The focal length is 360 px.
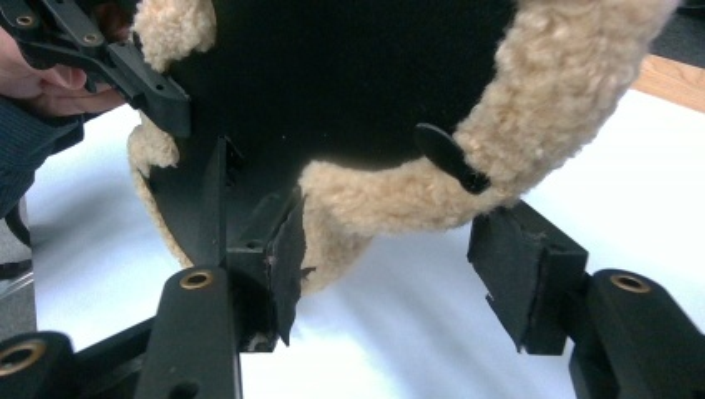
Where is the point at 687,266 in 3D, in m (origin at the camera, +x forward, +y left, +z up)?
(0.213, -0.199, -0.040)

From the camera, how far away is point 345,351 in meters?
0.219

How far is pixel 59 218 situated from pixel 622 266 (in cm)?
46.8

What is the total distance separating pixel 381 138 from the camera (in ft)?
0.369

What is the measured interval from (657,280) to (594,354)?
202 mm

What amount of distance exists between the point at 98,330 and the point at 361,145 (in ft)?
0.856

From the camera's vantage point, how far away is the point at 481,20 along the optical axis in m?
0.085

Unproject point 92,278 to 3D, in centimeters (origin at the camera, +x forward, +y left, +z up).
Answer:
(29.2, 21.1, -6.5)

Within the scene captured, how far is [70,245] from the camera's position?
12.67 inches

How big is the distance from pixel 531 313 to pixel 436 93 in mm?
59

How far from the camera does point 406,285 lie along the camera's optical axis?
0.238 m

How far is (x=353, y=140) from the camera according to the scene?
119 mm

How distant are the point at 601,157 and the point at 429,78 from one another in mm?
245

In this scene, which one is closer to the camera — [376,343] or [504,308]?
[504,308]

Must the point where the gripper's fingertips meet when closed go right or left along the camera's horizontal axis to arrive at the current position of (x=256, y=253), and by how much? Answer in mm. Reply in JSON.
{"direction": "left", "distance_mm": 27}

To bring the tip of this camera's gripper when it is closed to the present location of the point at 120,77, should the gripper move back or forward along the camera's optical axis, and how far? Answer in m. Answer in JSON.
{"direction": "forward", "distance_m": 0.045}

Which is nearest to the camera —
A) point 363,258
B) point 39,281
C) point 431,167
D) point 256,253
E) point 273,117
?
point 256,253

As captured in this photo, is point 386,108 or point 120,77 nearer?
point 386,108

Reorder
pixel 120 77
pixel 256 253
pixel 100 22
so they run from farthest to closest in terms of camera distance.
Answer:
pixel 100 22 → pixel 120 77 → pixel 256 253

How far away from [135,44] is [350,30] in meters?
0.113

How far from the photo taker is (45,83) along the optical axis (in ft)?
0.760

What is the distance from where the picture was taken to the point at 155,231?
312mm

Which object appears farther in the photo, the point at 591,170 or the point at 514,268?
the point at 591,170

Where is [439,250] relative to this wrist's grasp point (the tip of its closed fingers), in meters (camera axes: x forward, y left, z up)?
(0.138, -0.052, -0.029)

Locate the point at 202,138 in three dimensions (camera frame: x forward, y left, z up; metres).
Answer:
(0.166, 0.069, 0.028)

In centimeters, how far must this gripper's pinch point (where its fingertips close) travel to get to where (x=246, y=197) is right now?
7.4

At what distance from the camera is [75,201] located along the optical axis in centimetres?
35.8
